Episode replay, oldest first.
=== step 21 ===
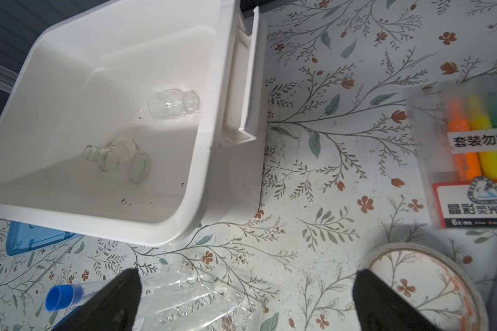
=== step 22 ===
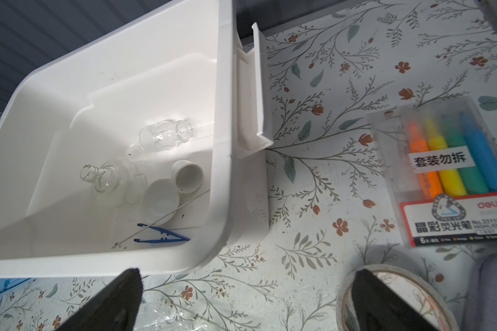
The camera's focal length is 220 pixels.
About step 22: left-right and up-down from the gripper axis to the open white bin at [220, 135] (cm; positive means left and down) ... [2, -4]
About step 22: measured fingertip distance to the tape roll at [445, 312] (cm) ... 19
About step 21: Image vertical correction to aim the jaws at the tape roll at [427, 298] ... down
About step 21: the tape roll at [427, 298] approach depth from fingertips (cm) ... 6
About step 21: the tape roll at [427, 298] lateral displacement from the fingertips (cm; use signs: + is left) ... -17
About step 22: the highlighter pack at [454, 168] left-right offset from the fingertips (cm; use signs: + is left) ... -21
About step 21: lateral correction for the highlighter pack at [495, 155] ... right
